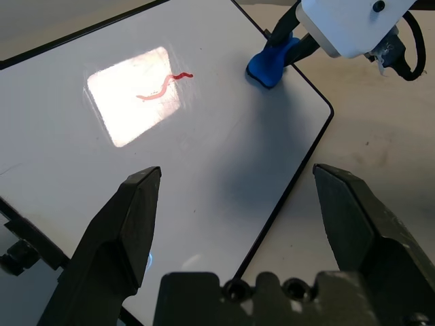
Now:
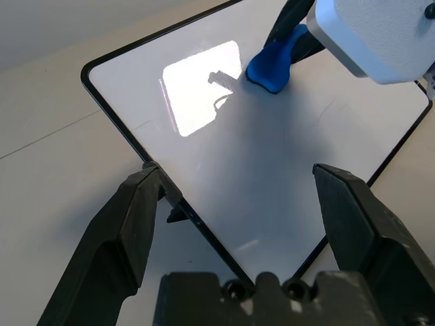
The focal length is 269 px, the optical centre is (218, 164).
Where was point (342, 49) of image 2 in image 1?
moved
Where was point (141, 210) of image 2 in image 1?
on the gripper
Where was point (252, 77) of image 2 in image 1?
moved
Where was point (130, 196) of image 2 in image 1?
on the gripper
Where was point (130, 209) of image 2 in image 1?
on the gripper
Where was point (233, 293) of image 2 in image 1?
on the gripper
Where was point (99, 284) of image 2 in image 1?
on the gripper
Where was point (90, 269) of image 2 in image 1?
on the gripper
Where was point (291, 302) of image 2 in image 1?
on the gripper
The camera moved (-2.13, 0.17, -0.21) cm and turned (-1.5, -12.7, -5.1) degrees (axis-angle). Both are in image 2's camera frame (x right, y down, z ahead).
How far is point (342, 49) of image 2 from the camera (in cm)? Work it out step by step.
Same point in image 1: it moved, so can't triangulate
Estimated depth ≈ 10.6 cm
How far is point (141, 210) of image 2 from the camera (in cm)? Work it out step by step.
Same point in image 1: it moves with the camera, so can't triangulate
Estimated depth ≈ 9.7 cm
